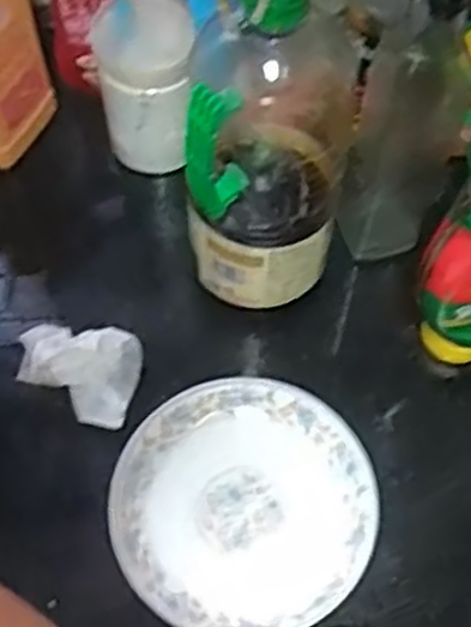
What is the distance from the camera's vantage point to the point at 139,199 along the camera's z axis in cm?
74.0

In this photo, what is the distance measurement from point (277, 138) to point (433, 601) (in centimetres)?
34.3

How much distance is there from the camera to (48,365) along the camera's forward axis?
23.64 inches

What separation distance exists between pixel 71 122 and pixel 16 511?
37.9cm

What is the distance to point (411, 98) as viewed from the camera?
0.545 m

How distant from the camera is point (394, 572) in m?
0.567

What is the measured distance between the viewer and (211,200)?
0.535 metres

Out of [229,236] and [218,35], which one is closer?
[218,35]

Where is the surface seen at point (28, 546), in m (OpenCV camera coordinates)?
(-0.140, 0.157, 0.562)

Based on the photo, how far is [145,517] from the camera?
0.572m

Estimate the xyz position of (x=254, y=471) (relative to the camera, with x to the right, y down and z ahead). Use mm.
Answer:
(14, 113, 594)

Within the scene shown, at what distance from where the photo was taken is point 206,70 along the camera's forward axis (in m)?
0.488

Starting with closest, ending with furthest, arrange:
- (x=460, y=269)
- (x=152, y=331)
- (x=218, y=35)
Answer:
1. (x=218, y=35)
2. (x=460, y=269)
3. (x=152, y=331)

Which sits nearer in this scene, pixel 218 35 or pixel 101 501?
pixel 218 35

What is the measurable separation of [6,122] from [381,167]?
30.3 cm

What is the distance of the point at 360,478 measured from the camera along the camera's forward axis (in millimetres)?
577

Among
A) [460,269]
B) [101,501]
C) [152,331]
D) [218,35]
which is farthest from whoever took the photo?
[152,331]

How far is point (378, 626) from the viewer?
55.1cm

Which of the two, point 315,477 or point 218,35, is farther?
point 315,477

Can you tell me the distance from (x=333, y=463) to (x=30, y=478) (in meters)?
0.215

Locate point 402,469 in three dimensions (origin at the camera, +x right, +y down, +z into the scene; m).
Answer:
(0.120, 0.112, 0.600)

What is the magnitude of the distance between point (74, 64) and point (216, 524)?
1.312 feet

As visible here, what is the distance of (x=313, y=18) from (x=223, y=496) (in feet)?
1.156
